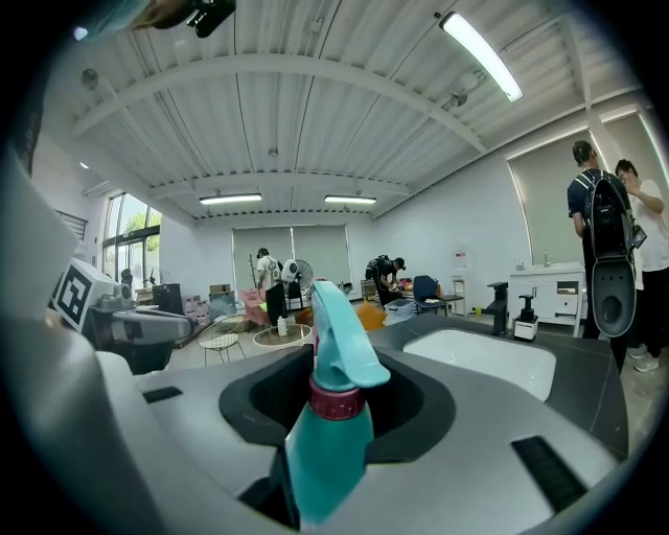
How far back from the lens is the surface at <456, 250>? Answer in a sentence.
The surface at <456, 250> has a depth from the camera of 2.54 metres.
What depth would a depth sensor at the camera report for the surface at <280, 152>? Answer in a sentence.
From where the picture was taken, the surface at <280, 152> is about 2.02 metres away.
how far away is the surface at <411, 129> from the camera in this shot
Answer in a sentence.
The z-distance from the camera to the surface at <411, 129> is 1.69 metres.
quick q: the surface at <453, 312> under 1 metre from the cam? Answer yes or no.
No
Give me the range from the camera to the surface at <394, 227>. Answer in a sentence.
From the lens, the surface at <394, 227> is about 4.44 metres away.
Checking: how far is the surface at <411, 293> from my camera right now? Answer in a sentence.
The range from the camera to the surface at <411, 293> is 3.35 metres.
